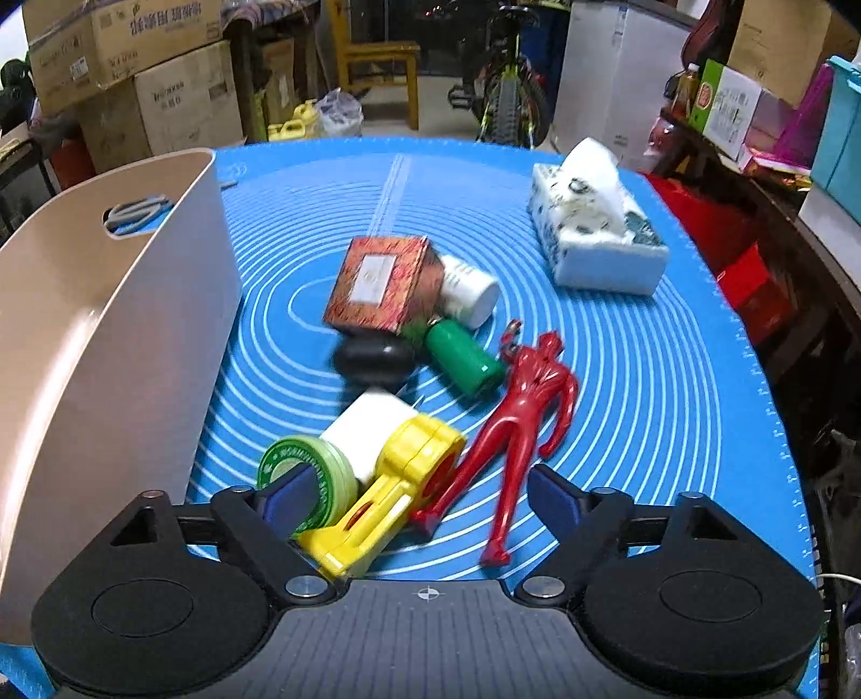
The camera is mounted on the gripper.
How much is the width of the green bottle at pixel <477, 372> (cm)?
roughly 2.5 centimetres
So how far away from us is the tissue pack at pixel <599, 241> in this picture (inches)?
roughly 10.2 inches
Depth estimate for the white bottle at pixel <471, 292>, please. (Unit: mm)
roughly 241 millimetres
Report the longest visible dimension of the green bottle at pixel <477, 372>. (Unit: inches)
roughly 2.0 inches
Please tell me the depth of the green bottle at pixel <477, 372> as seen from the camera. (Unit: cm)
roughly 21.8 centimetres
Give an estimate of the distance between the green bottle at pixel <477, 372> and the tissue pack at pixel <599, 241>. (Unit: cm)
roughly 14.2 centimetres
